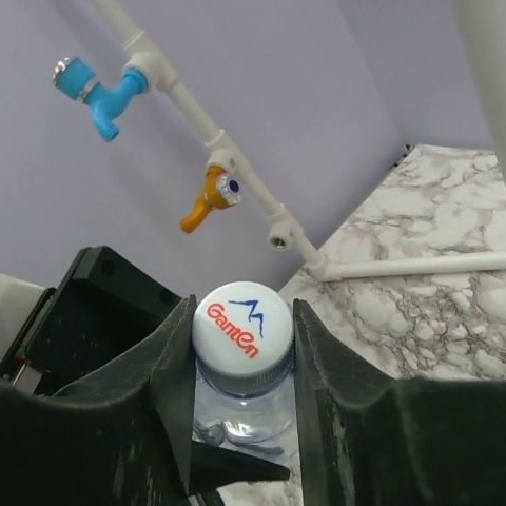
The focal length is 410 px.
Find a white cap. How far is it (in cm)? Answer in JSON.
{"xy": [244, 326], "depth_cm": 12.3}
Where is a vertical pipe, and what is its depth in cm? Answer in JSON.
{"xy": [491, 32], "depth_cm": 17.3}
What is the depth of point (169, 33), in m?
0.599
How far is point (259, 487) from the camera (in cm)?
55.2
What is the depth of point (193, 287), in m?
0.740
